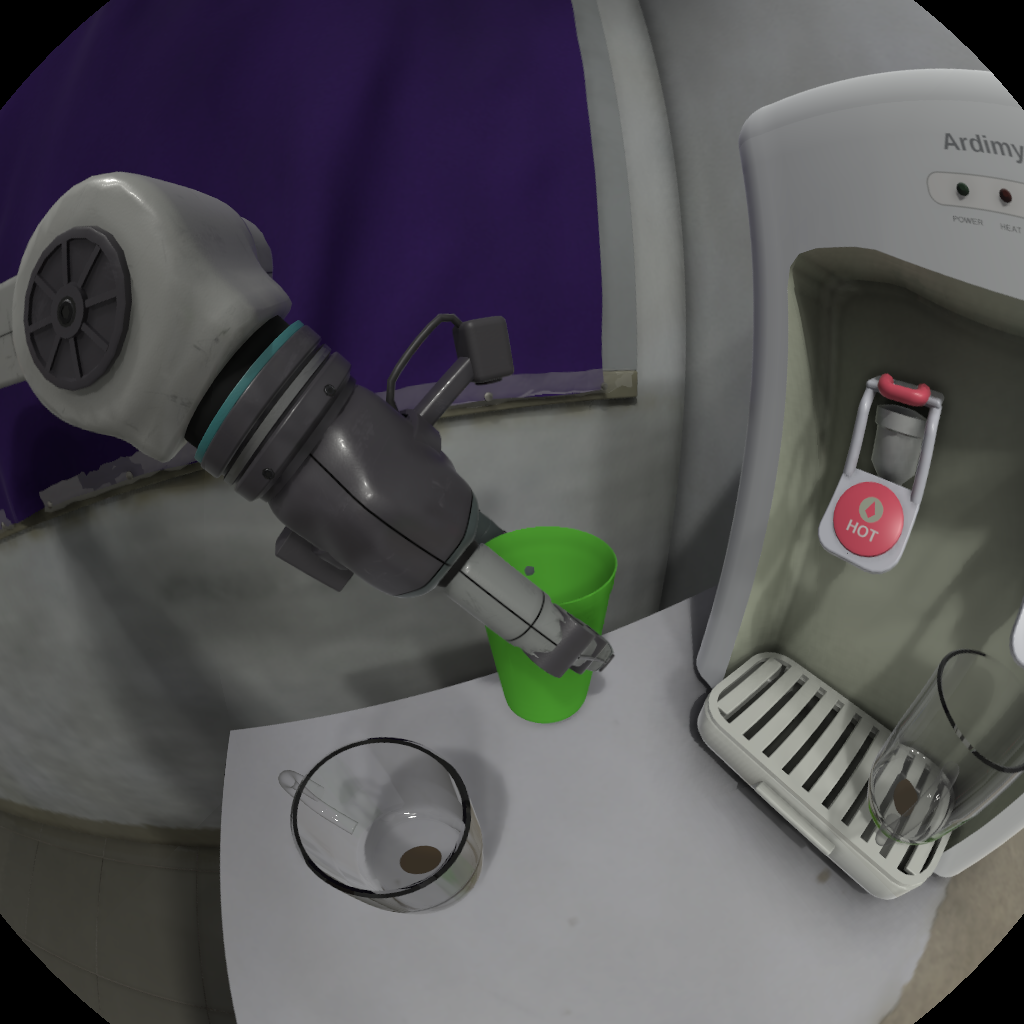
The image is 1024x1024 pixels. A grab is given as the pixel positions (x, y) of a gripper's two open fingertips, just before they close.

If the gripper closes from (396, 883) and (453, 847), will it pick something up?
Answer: No

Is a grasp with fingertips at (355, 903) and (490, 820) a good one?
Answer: Yes

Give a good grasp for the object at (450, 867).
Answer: [[357, 907], [482, 811]]

